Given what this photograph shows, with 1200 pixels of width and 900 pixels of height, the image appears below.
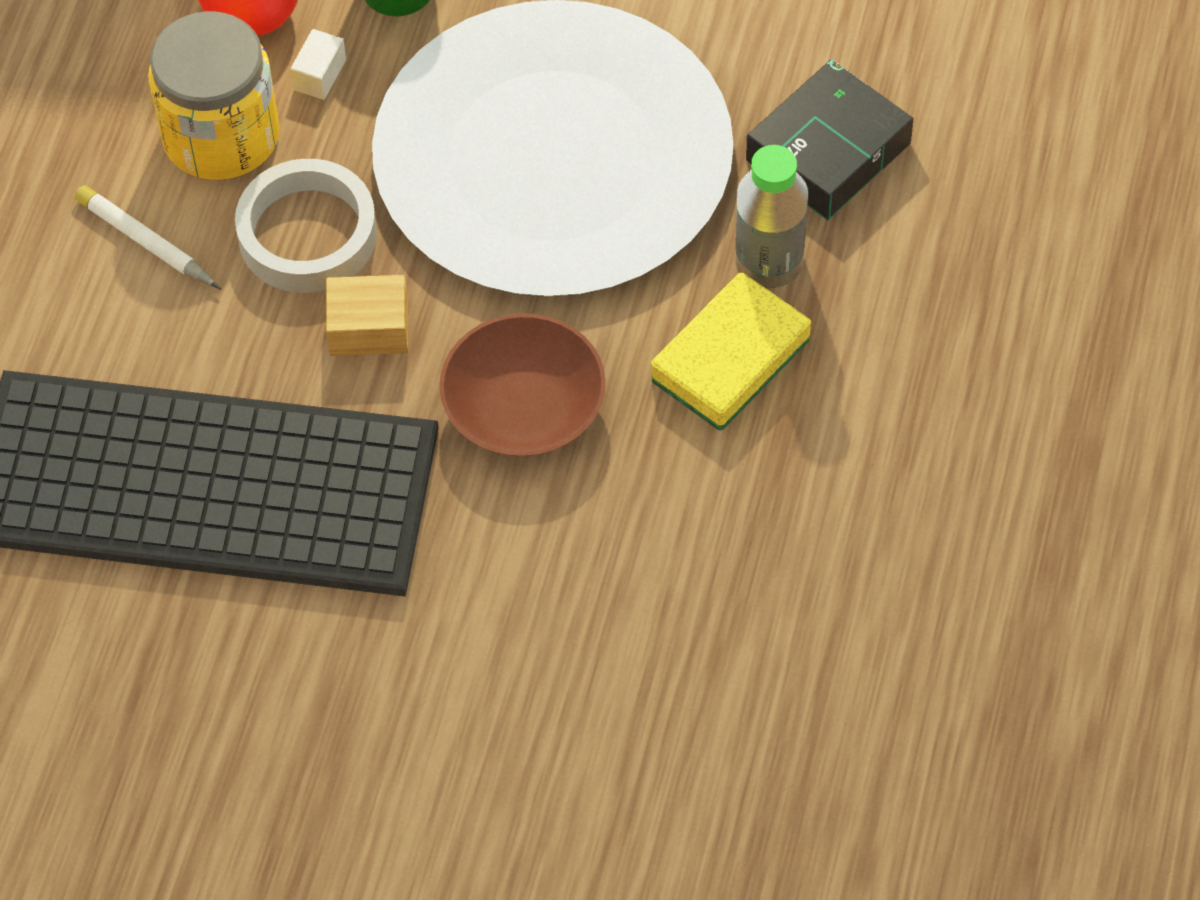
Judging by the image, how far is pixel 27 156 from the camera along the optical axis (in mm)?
2378

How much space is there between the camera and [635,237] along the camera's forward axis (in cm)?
232.2

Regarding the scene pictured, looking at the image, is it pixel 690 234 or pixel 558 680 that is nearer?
pixel 558 680

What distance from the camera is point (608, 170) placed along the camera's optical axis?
235.9 centimetres

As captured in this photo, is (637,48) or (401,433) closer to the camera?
(401,433)

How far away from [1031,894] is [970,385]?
37.3 centimetres

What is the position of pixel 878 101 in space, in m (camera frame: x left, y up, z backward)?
(-0.196, 0.246, -2.350)

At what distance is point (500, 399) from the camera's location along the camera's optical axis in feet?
7.430

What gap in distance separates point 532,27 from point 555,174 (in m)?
0.125

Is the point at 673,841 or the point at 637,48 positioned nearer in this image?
the point at 673,841

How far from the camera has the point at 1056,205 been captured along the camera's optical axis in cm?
234.2

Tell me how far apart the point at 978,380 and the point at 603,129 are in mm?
331

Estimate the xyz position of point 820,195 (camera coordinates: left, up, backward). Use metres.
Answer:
(-0.154, 0.177, -2.321)

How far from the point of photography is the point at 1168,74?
2398 millimetres

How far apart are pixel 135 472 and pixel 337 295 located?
7.28 inches

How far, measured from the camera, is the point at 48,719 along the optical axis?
2153mm

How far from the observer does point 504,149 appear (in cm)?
236.9
